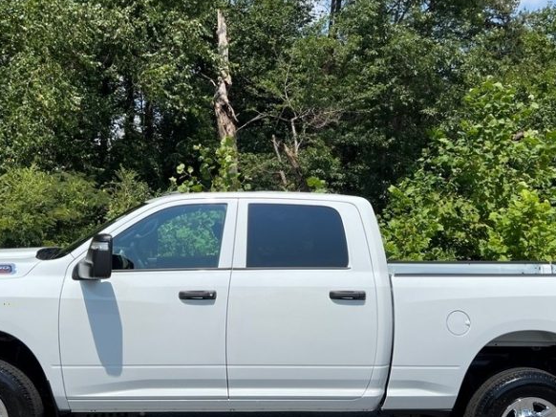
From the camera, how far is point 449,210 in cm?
1238

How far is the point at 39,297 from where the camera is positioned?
5312 mm

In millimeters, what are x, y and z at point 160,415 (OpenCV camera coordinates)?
(-1030, 1816, 7036)

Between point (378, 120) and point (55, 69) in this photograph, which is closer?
point (55, 69)

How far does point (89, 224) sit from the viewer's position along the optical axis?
585 inches

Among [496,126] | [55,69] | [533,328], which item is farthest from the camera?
[55,69]

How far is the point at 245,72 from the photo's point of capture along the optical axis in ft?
81.7

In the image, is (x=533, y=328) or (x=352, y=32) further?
(x=352, y=32)

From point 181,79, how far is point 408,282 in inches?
621

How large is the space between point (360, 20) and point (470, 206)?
9.97 meters

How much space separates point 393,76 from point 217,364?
17052mm

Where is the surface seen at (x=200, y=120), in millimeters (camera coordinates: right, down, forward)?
(-2280, -2589, 22990)

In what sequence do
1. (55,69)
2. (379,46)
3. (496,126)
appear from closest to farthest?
(496,126), (55,69), (379,46)

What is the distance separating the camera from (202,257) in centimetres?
550

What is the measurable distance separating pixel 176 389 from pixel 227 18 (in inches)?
834

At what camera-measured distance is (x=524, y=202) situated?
11070 millimetres

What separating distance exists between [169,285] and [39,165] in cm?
1323

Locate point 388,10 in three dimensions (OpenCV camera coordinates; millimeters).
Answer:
(3033, -5449, 21485)

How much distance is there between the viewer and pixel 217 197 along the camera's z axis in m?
5.57

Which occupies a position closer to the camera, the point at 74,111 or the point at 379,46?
the point at 74,111

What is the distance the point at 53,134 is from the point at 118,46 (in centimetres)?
296

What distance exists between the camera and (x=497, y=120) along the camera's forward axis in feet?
41.3

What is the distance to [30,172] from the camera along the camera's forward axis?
13.7 meters
